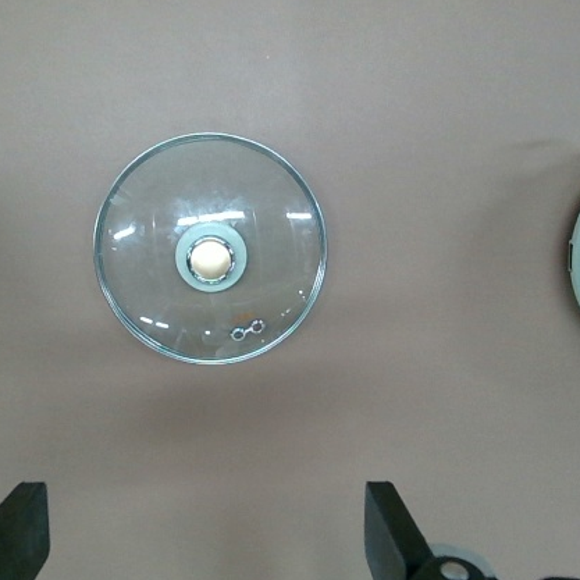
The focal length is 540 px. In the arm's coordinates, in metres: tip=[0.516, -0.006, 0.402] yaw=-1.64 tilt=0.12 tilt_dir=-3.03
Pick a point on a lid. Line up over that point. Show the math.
Lid: at (212, 246)
Spot straight below the gripper: (223, 281)
Error right in the picture ≈ -0.009 m
Error up in the picture ≈ 0.034 m
Picture right, in the arm's axes = (cos(yaw), sin(yaw)) = (cos(-1.64), sin(-1.64)) = (-0.069, -0.998)
Picture up, in the arm's axes = (-sin(yaw), cos(yaw)) = (0.998, -0.069)
Move = error right · picture right + error up · picture up = -0.009 · (-0.069, -0.998) + 0.034 · (0.998, -0.069) = (0.035, 0.007) m
Target = tip + move = (0.516, -0.006) + (0.035, 0.007) = (0.551, 0.001) m
Distance to move = √(0.035² + 0.007²) = 0.036 m
Lined up before moving (within 0.02 m)? 0.036 ≥ 0.02, so no
